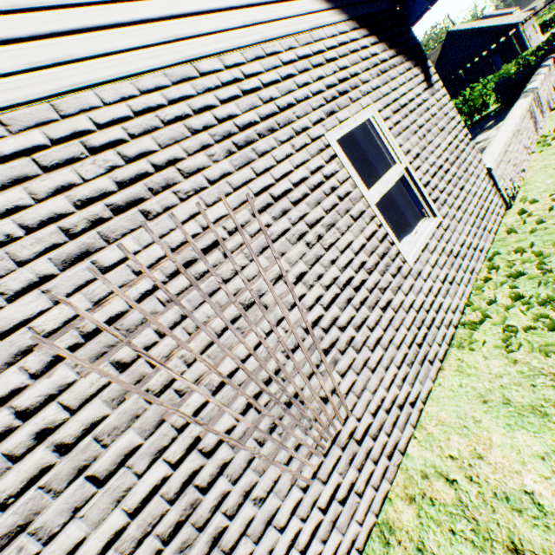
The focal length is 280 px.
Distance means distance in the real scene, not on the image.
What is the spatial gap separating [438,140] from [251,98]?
295 centimetres

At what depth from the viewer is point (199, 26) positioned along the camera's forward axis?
7.06ft

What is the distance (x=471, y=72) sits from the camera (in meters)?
34.2

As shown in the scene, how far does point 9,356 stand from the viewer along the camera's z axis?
1253mm

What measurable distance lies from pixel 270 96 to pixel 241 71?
290mm

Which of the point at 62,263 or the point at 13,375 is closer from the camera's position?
the point at 13,375

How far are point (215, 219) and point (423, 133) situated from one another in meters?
3.31

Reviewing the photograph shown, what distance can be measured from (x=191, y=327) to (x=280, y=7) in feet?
10.3

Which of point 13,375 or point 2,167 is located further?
point 2,167

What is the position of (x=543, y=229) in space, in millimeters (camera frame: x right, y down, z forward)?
(3442, -623, 3594)

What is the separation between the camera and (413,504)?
2033mm

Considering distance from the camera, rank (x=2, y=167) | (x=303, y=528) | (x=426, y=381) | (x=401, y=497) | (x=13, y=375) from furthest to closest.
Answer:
(x=426, y=381)
(x=401, y=497)
(x=303, y=528)
(x=2, y=167)
(x=13, y=375)

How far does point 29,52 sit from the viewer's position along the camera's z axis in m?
1.53

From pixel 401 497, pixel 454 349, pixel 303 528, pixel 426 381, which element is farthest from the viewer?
pixel 454 349

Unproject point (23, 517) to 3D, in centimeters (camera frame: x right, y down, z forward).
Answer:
(-108, 102, 118)

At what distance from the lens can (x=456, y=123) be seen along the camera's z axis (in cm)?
428

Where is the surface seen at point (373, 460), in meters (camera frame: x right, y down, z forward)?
(0.76, 1.45, 2.19)

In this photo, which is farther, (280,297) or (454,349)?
(454,349)

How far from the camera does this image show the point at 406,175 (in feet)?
10.9

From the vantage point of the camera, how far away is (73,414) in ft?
4.35

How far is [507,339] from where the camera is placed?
104 inches

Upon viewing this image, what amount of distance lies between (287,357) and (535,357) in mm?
2120

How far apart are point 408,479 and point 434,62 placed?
51696mm
